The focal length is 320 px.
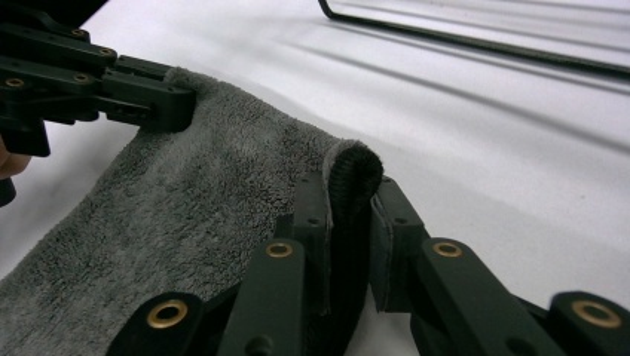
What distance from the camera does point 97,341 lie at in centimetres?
9.9

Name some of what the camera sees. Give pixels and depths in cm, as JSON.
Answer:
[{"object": "towel", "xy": [186, 206], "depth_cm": 12.3}]

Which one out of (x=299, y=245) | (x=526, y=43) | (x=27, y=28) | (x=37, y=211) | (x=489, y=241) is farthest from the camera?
(x=37, y=211)

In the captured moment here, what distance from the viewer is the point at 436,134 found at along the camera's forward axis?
0.427 feet

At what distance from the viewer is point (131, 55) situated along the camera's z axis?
0.278 metres

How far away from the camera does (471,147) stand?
122mm

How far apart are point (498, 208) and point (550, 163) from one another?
0.023 metres

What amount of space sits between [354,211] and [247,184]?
0.146 ft

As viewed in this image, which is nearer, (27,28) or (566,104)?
(566,104)

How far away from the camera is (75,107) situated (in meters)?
0.141

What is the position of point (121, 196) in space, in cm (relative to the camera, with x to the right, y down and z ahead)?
(-9.0, 0.9, 14.9)

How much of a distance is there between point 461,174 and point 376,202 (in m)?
0.051

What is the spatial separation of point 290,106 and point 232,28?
10.5 cm

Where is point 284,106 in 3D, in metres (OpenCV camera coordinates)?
(-0.016, -0.038, 0.173)

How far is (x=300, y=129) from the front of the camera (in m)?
0.115

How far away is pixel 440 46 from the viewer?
0.494ft

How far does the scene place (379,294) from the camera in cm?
8.2
